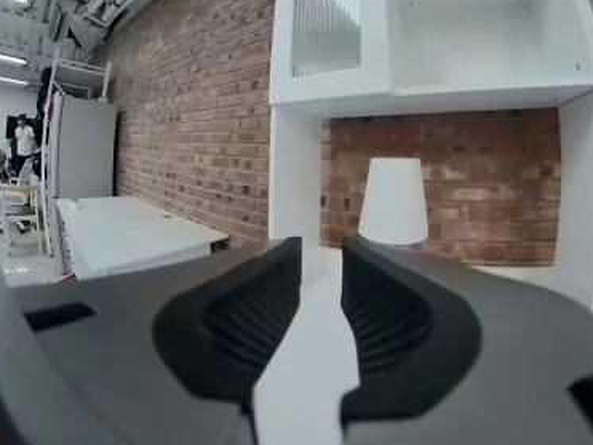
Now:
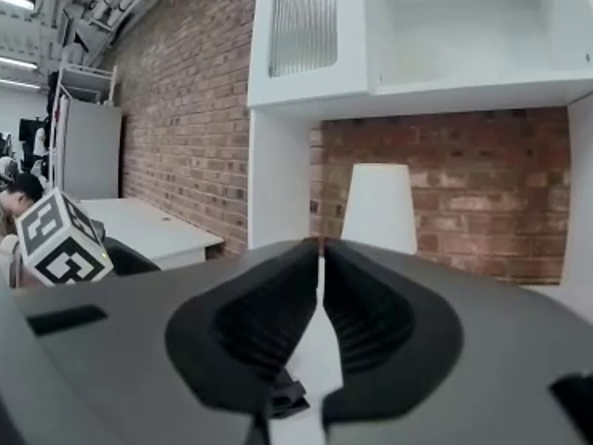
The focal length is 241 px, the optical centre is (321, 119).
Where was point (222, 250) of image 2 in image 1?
[227, 246]
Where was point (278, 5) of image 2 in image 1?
[299, 9]
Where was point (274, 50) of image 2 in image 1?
[295, 52]
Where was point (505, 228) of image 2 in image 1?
[502, 216]
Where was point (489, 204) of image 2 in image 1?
[488, 194]
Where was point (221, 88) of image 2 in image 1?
[225, 86]
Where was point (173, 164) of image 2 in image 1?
[173, 161]
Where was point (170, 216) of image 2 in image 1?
[170, 214]
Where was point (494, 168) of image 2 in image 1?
[492, 162]
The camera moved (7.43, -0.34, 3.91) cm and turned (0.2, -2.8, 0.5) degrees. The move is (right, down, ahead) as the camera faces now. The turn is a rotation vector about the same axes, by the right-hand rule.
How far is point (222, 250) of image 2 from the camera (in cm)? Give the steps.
In image 1: (227, 246)
Lens distortion: too large to triangulate
Estimated depth ≈ 103.5 cm
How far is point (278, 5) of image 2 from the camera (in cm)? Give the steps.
In image 1: (299, 9)
Lens distortion: too large to triangulate
Estimated depth ≈ 55.5 cm
